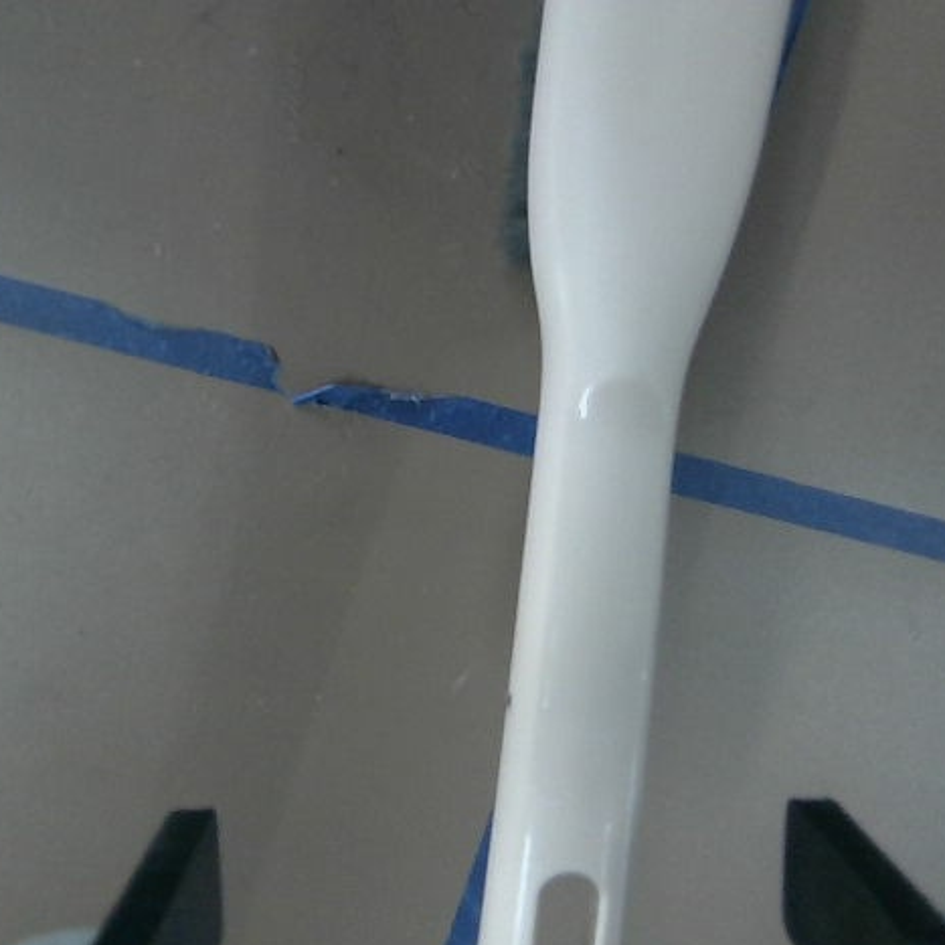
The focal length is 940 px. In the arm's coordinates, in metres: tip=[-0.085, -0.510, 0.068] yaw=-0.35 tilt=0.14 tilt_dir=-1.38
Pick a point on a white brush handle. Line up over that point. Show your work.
White brush handle: at (654, 90)
Going straight down, the gripper lands at: (457, 660)
Gap right in the image ≈ 0.030 m
Gap up in the image ≈ 0.122 m
Image right, in the arm's axes = (cos(yaw), sin(yaw)) = (cos(-0.35), sin(-0.35)) = (0.939, -0.343)
Image up, in the arm's axes = (-sin(yaw), cos(yaw)) = (0.343, 0.939)
Move = gap right × image right + gap up × image up = 0.030 × (0.939, -0.343) + 0.122 × (0.343, 0.939) = (0.070, 0.104) m
New position = tip + move = (-0.085, -0.510) + (0.070, 0.104) = (-0.015, -0.406) m
Length of the move = √(0.070² + 0.104²) = 0.125 m
Lined up already (within 0.02 m)? 0.125 ≥ 0.02, so no
